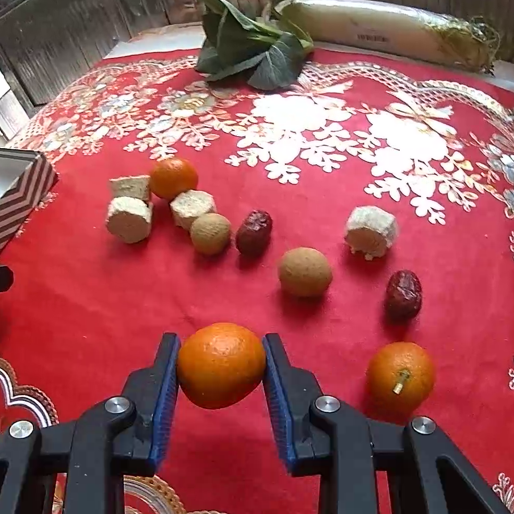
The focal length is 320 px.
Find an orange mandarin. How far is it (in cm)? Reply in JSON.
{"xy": [222, 364], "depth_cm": 10.1}
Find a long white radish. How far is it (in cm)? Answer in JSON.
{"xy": [380, 28], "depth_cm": 27.1}
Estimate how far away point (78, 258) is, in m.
0.225
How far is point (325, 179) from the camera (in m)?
0.212
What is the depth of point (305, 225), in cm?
19.6
